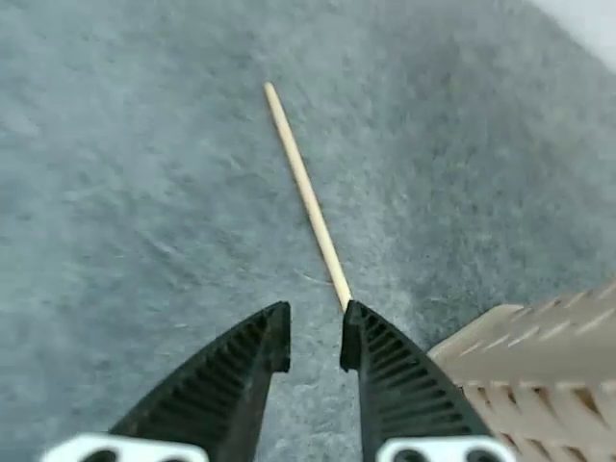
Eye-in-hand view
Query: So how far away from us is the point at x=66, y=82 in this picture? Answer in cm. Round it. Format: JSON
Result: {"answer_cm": 21}
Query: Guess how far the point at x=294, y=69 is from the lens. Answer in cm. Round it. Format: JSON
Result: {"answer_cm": 24}
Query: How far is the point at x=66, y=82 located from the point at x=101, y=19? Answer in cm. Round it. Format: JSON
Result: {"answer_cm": 4}
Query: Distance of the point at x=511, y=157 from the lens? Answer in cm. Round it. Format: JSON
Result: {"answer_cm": 24}
